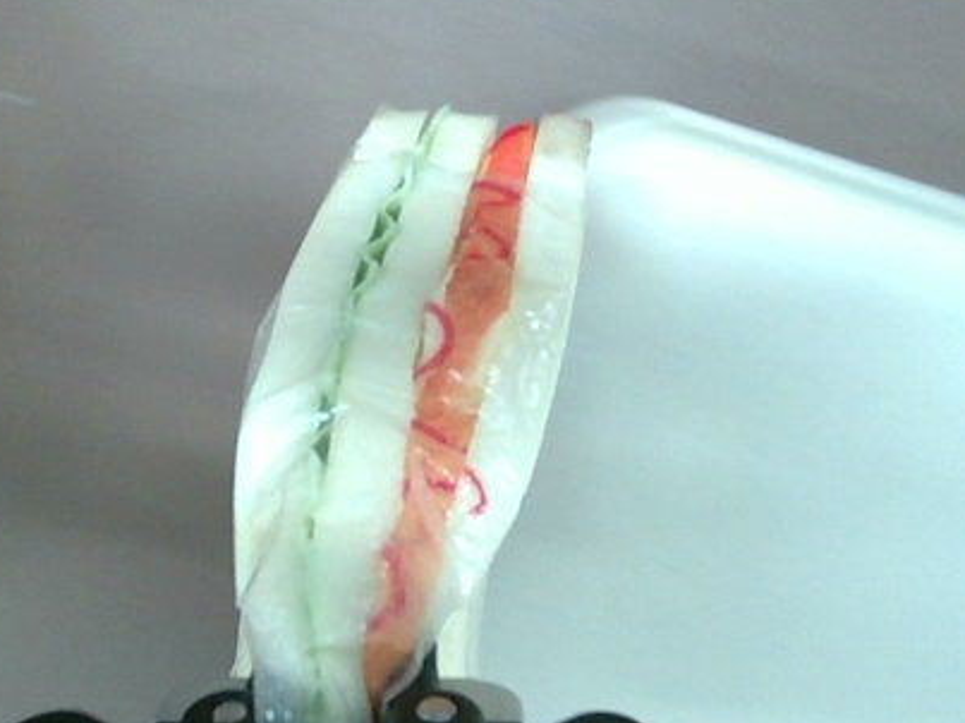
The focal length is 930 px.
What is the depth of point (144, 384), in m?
0.299
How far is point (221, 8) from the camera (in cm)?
27.0
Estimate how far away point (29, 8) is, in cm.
27.3
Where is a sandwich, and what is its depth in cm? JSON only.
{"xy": [413, 401], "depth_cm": 13.8}
